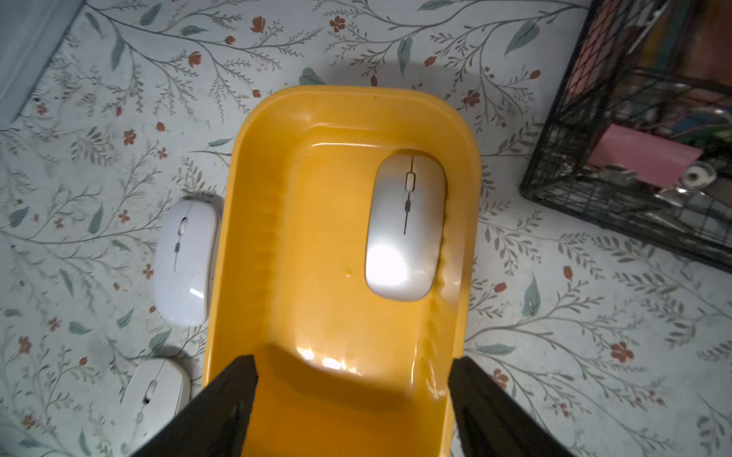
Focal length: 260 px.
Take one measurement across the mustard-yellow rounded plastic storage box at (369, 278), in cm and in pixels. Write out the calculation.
Physical span ≈ 16.5 cm
Opposite edges: (217, 261), (469, 290)
Apparent span = √((469 − 217)² + (290 − 261)²) = 254 px
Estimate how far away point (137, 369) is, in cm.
25.4
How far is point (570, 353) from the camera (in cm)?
20.0
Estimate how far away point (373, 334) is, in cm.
22.2
